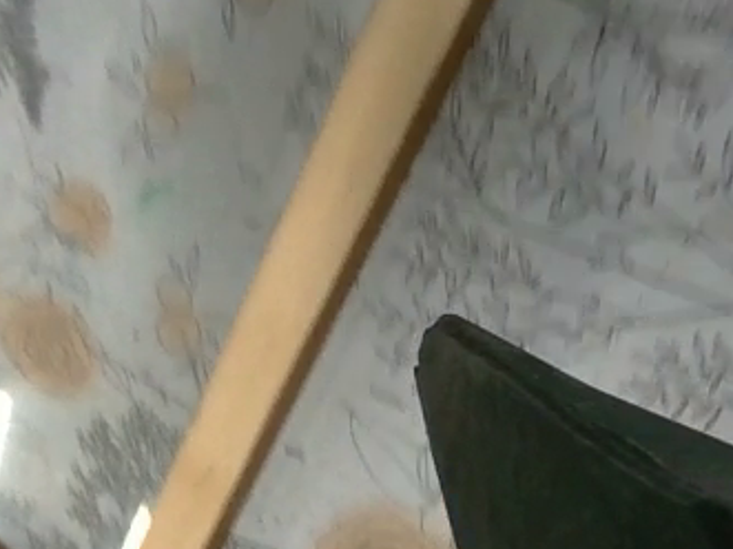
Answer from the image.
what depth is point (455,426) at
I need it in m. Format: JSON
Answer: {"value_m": 0.140}
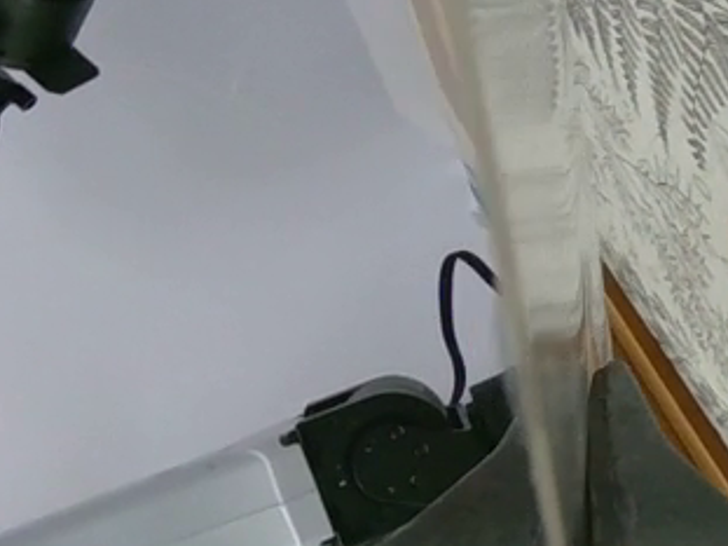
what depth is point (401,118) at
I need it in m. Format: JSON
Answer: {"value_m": 0.750}
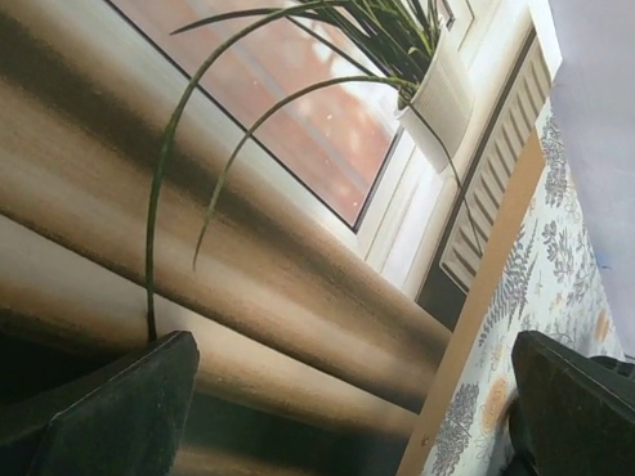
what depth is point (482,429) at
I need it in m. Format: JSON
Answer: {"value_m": 0.359}
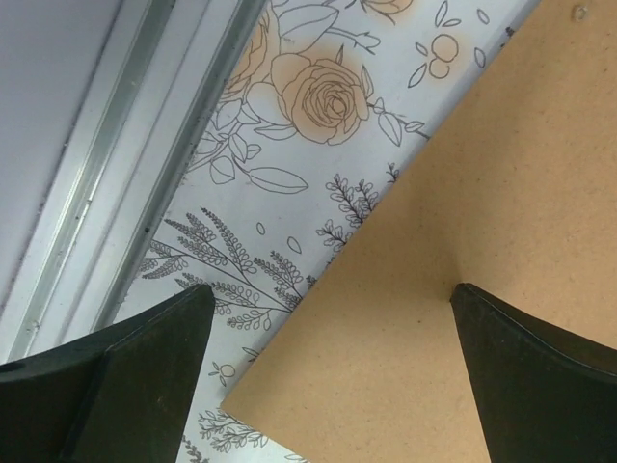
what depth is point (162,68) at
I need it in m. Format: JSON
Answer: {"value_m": 0.137}
